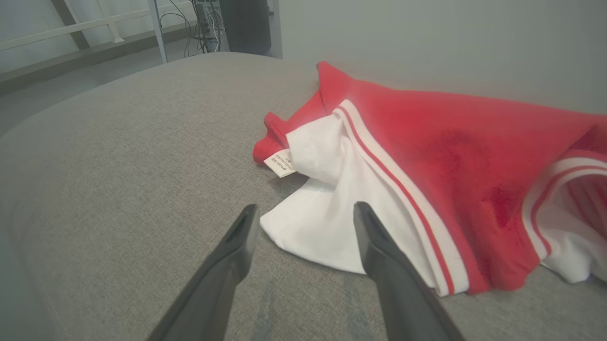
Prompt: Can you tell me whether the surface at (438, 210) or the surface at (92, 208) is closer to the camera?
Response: surface at (438, 210)

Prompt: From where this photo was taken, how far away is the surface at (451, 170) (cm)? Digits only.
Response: 14.5

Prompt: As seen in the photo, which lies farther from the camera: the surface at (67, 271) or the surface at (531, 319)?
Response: surface at (67, 271)

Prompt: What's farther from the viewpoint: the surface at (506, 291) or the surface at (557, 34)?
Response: surface at (557, 34)

